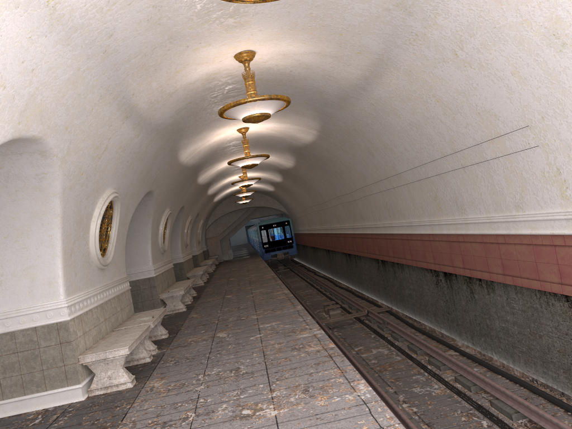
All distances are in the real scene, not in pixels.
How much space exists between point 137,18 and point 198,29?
1055mm

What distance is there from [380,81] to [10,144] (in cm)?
477

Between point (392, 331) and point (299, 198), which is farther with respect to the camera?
point (299, 198)

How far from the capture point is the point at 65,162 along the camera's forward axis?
5504 mm

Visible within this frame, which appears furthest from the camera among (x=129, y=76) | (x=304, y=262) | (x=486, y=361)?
(x=304, y=262)

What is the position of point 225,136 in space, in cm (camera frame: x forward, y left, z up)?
(1192, 145, 188)

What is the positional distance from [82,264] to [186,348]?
2.13 metres

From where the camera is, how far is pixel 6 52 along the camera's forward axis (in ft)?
11.6

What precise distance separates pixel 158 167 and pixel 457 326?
21.1 feet

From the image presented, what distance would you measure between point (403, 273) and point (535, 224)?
5755mm

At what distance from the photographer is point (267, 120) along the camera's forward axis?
36.1 ft

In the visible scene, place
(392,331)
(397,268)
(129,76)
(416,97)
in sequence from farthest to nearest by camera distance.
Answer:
(397,268)
(392,331)
(416,97)
(129,76)

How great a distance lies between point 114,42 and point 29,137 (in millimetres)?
1188

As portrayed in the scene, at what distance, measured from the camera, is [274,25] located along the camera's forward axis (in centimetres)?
595

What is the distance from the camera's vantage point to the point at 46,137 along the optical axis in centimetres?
480

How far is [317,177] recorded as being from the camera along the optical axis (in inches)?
635

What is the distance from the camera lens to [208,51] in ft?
20.5

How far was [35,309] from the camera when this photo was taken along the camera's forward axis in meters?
5.92

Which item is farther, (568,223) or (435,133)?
(435,133)

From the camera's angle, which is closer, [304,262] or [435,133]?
[435,133]

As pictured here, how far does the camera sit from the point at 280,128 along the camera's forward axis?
1182 centimetres

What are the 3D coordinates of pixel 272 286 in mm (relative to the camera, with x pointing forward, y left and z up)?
(13639, 377, -1992)

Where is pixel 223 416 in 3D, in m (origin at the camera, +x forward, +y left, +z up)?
(4.52, 0.57, -1.85)
